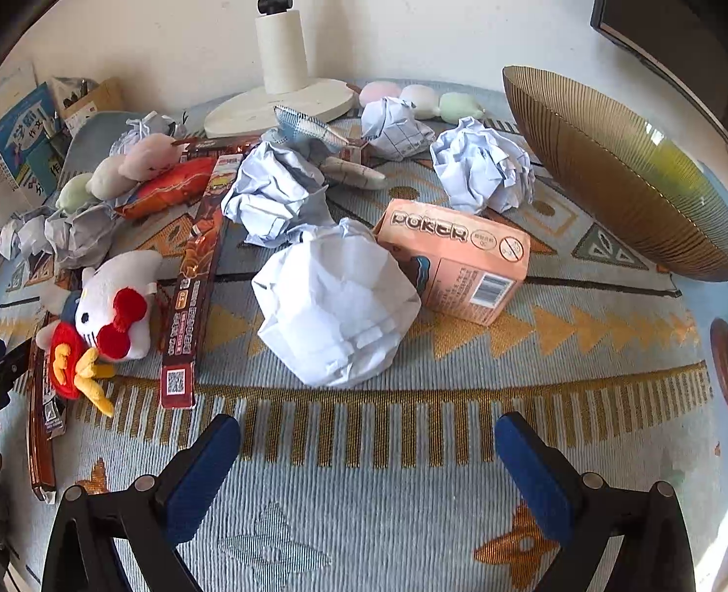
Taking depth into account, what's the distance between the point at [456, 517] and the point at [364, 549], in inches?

1.5 inches

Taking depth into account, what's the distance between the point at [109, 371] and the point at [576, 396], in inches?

9.5 inches

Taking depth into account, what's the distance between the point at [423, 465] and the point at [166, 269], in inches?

7.0 inches

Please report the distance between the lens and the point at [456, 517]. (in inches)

3.5 inches

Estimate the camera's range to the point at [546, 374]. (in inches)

4.7 inches

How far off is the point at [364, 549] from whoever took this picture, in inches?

3.3 inches

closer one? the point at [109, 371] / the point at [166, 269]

the point at [109, 371]

